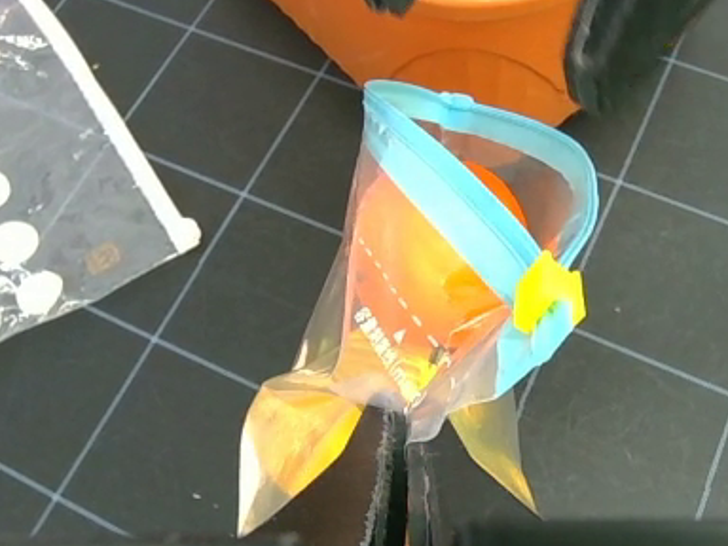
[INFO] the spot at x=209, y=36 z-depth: 55.3 centimeters.
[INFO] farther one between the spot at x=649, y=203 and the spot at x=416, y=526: The spot at x=649, y=203.
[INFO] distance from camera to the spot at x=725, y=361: 40.5 centimeters.
